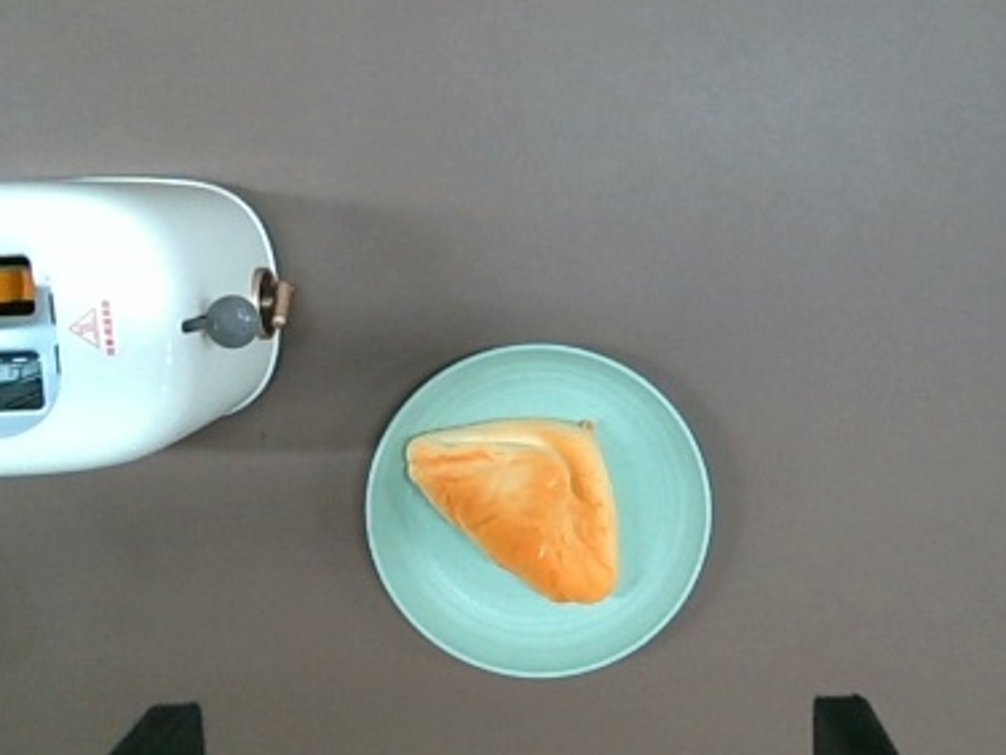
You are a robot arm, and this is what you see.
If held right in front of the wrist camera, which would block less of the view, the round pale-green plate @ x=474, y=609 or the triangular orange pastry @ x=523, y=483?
the triangular orange pastry
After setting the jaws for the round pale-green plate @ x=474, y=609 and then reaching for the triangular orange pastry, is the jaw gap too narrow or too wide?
too wide
